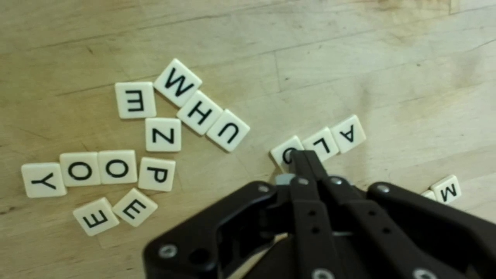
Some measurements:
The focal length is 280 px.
> Give me the width of the tile at pixel (135,95), please. (in inches) Return JSON.
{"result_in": 0.7}
> Camera-to-tile at pixel (135,95) range, in inches? Return JSON.
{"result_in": 5.8}
